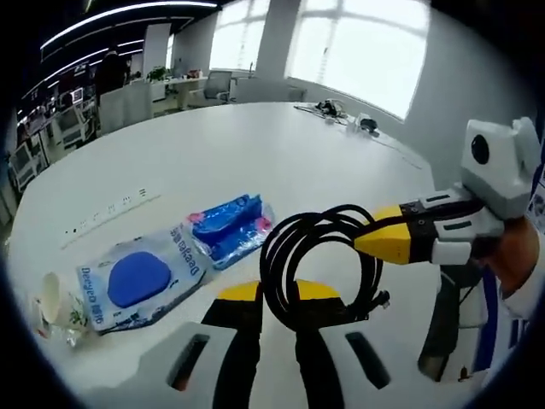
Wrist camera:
Q1. Can you tell how far the worktop at (255,153) is from the camera?
A1. I'd estimate 50.2 centimetres.

Q2. Can you tell how far the blue packets at (231,226) is from the camera?
A2. I'd estimate 27.3 centimetres.

Q3. Can you tell how far the spot at (242,106) is from the camera?
A3. I'd estimate 92.0 centimetres.

Q4. Can you tell how far the spot at (225,68) is from the camera?
A4. I'd estimate 288.4 centimetres.

Q5. Can you tell how far the spot at (263,241) is from the camera?
A5. I'd estimate 28.2 centimetres.

Q6. Can you tell how far the spot at (278,354) is from the camera?
A6. I'd estimate 16.0 centimetres.

